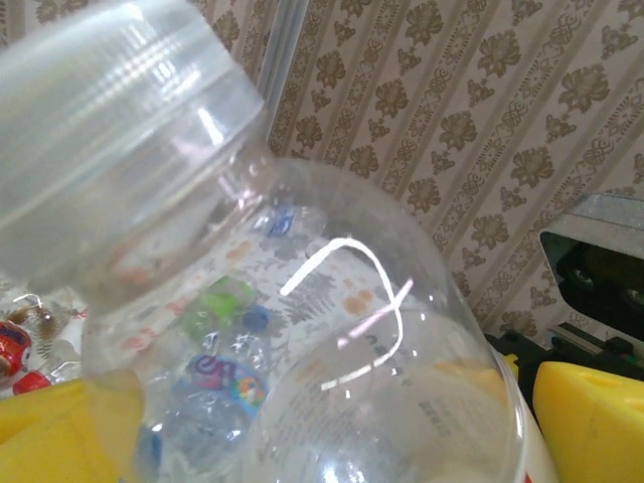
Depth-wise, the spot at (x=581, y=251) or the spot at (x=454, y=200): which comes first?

the spot at (x=581, y=251)

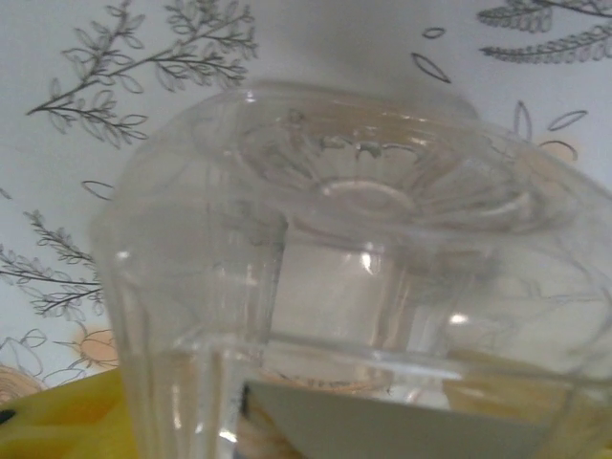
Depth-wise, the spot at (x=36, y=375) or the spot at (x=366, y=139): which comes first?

the spot at (x=366, y=139)

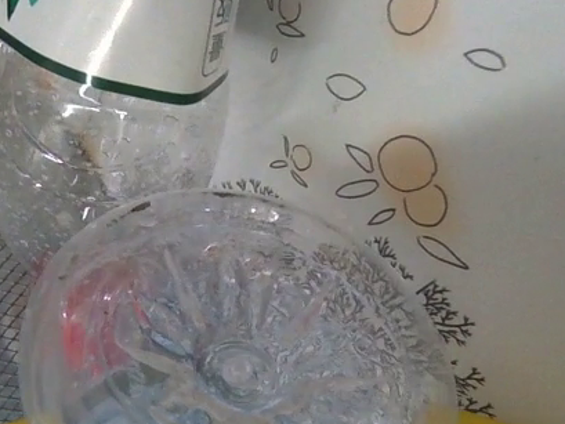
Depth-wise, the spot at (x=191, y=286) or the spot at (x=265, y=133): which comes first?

the spot at (x=191, y=286)

